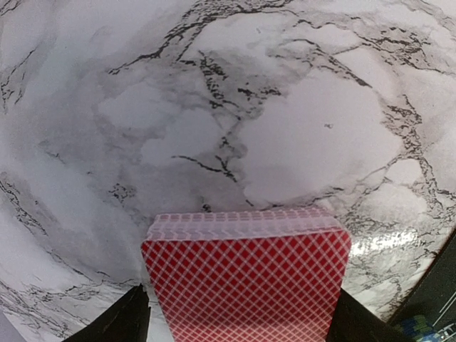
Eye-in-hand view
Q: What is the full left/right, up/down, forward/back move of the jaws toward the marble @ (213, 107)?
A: 0.7 cm to the left, 7.6 cm up, 1.0 cm forward
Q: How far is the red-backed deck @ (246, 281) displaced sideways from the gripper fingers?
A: 0.3 cm to the right
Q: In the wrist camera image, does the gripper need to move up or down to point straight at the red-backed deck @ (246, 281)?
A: Up
